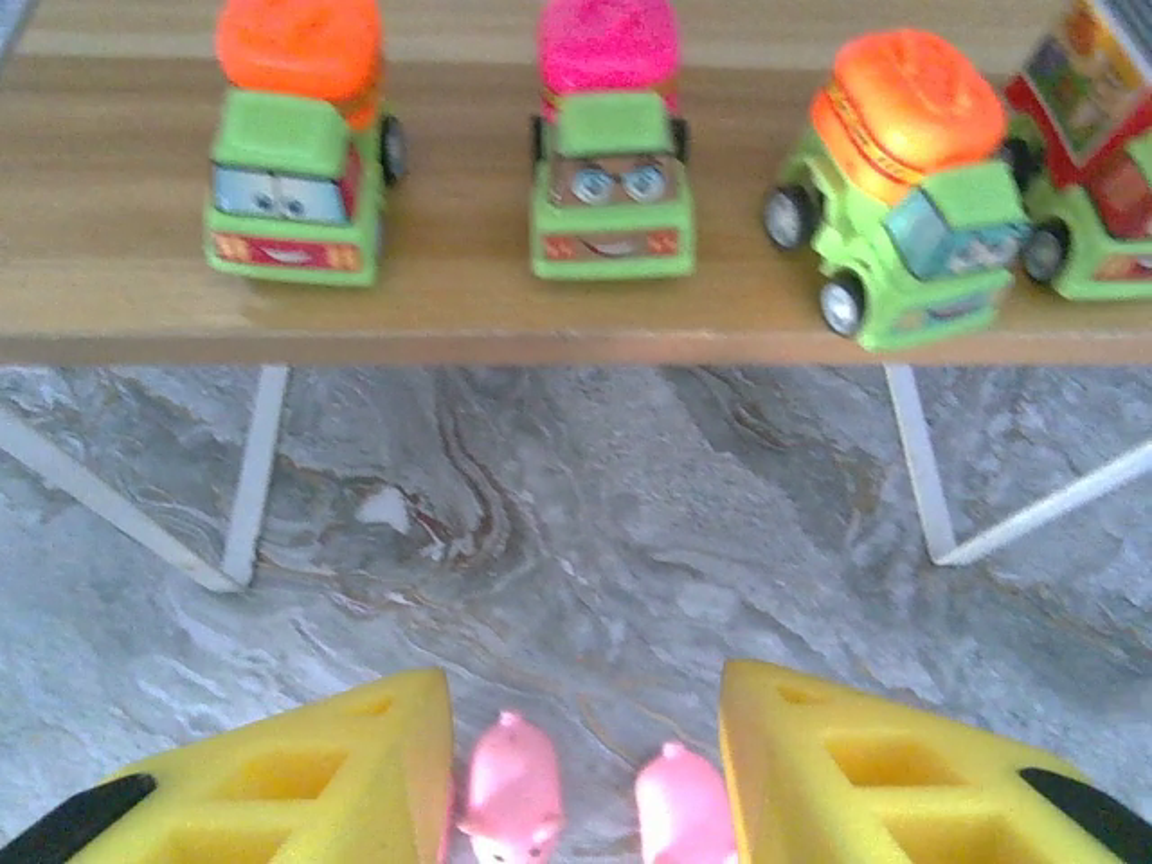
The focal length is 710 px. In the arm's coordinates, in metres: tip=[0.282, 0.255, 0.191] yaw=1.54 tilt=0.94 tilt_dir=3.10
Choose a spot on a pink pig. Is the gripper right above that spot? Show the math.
Pink pig: pixel (513, 819)
Where the gripper would land: (579, 772)
Gap right in the picture ≈ -0.022 m
Gap up in the picture ≈ -0.015 m
Picture right, in the arm's axes = (cos(yaw), sin(yaw)) = (cos(1.54), sin(1.54)) = (0.031, 1.000)
Picture up, in the arm's axes = (-sin(yaw), cos(yaw)) = (-1.000, 0.031)
Move = gap right * picture right + gap up * picture up = -0.022 * (0.031, 1.000) + (-0.015) * (-1.000, 0.031) = (0.014, -0.022) m
Target = tip + move = (0.282, 0.255) + (0.014, -0.022) = (0.296, 0.233) m
Distance to move = sqrt(0.014^2 + (-0.022)^2) = 0.026 m
Lined up (within 0.02 m)? 0.026 >= 0.02, so no
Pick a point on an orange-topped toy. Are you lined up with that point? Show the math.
Orange-topped toy: pixel (310, 152)
Where the gripper would land: (579, 772)
Gap right in the picture ≈ -0.045 m
Gap up in the picture ≈ 0.084 m
Picture right, in the arm's axes = (cos(yaw), sin(yaw)) = (cos(1.54), sin(1.54)) = (0.031, 1.000)
Picture up, in the arm's axes = (-sin(yaw), cos(yaw)) = (-1.000, 0.031)
Move = gap right * picture right + gap up * picture up = -0.045 * (0.031, 1.000) + 0.084 * (-1.000, 0.031) = (-0.085, -0.042) m
Target = tip + move = (0.282, 0.255) + (-0.085, -0.042) = (0.197, 0.213) m
Distance to move = sqrt((-0.085)^2 + (-0.042)^2) = 0.095 m
Lined up (within 0.02 m)? 0.095 >= 0.02, so no
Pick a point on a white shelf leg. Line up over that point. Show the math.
White shelf leg: pixel (249, 503)
Where the gripper would land: (579, 772)
Gap right in the picture ≈ -0.132 m
Gap up in the picture ≈ 0.099 m
Picture right, in the arm's axes = (cos(yaw), sin(yaw)) = (cos(1.54), sin(1.54)) = (0.031, 1.000)
Picture up, in the arm's axes = (-sin(yaw), cos(yaw)) = (-1.000, 0.031)
Move = gap right * picture right + gap up * picture up = -0.132 * (0.031, 1.000) + 0.099 * (-1.000, 0.031) = (-0.103, -0.129) m
Target = tip + move = (0.282, 0.255) + (-0.103, -0.129) = (0.179, 0.126) m
Distance to move = sqrt((-0.103)^2 + (-0.129)^2) = 0.165 m
Lined up to begin with (within 0.02 m)? 0.165 >= 0.02, so no
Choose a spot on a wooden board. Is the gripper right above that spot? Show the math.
Wooden board: pixel (105, 121)
Where the gripper would land: (579, 772)
Gap right in the picture ≈ -0.105 m
Gap up in the picture ≈ 0.122 m
Picture right, in the arm's axes = (cos(yaw), sin(yaw)) = (cos(1.54), sin(1.54)) = (0.031, 1.000)
Picture up, in the arm's axes = (-sin(yaw), cos(yaw)) = (-1.000, 0.031)
Move = gap right * picture right + gap up * picture up = -0.105 * (0.031, 1.000) + 0.122 * (-1.000, 0.031) = (-0.125, -0.101) m
Target = tip + move = (0.282, 0.255) + (-0.125, -0.101) = (0.157, 0.154) m
Distance to move = sqrt((-0.125)^2 + (-0.101)^2) = 0.161 m
Lined up (within 0.02 m)? 0.161 >= 0.02, so no
